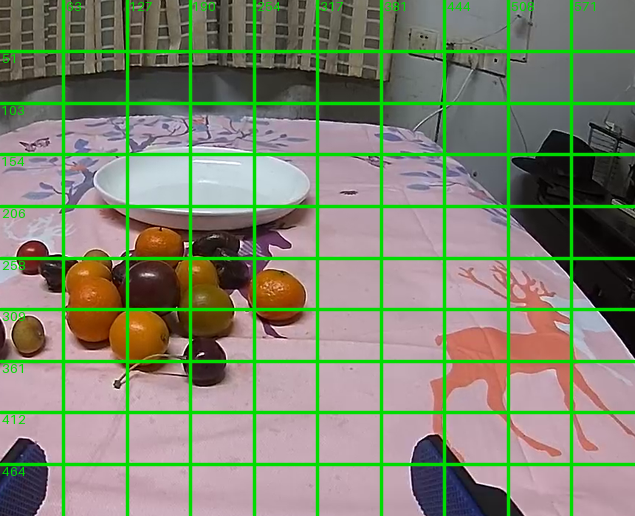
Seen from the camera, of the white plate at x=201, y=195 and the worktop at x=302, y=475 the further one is the white plate.
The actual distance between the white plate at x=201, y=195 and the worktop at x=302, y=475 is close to 40.4 centimetres.
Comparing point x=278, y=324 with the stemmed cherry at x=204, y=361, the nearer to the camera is the stemmed cherry at x=204, y=361.
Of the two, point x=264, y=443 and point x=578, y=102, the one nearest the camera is point x=264, y=443.
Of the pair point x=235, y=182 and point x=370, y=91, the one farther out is point x=370, y=91.
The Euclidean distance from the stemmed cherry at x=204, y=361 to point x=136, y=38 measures 117.1 centimetres.
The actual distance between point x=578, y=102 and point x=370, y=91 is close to 77.9 centimetres.
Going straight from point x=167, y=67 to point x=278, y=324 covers 120.6 centimetres.
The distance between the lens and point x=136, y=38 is 110.7 centimetres.
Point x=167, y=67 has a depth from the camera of 127.1 centimetres.
